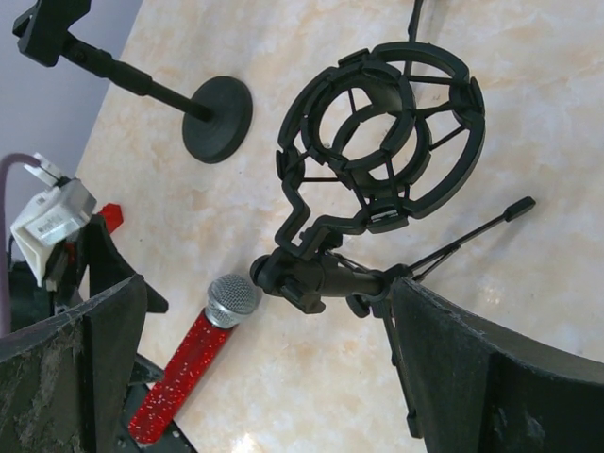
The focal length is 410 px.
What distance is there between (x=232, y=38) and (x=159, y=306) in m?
0.346

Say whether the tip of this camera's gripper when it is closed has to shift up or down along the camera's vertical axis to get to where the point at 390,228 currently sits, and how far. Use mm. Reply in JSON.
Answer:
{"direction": "up", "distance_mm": 20}

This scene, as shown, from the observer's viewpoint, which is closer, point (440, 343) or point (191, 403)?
point (440, 343)

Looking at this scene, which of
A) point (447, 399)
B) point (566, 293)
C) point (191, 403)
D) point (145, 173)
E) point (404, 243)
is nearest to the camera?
point (447, 399)

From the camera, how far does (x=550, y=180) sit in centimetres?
30.5

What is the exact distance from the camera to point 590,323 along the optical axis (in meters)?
0.280

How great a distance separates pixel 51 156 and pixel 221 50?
400 millimetres

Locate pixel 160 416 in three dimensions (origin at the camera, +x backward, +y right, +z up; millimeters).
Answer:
(-451, -160, -216)

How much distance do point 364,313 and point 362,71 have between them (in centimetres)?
18.1

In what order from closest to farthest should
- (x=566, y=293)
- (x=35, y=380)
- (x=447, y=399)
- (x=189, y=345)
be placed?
(x=35, y=380) → (x=447, y=399) → (x=566, y=293) → (x=189, y=345)

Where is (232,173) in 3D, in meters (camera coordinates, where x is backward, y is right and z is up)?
(-0.484, -0.083, 0.063)

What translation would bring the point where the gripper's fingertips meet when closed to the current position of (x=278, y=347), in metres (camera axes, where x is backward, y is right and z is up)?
(-0.262, -0.012, -0.101)

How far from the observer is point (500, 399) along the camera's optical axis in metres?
0.079

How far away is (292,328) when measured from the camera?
0.406m

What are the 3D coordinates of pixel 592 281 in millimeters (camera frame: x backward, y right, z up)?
(-283, 195, -37)

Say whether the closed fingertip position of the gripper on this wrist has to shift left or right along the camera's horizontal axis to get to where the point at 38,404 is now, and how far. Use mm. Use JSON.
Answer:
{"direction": "left", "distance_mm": 40}

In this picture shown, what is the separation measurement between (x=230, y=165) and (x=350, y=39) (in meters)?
0.192

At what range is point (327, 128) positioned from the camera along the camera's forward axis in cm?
41.8

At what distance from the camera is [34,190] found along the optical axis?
70.7 cm

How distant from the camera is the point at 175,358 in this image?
0.437 metres

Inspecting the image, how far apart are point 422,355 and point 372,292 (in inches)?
6.53

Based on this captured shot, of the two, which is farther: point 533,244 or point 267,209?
point 267,209

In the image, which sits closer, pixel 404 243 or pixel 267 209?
pixel 404 243

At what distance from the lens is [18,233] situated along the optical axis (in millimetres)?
274

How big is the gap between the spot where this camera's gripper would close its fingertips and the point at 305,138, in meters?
0.078

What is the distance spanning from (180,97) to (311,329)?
0.960 feet

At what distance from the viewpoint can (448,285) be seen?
332 mm
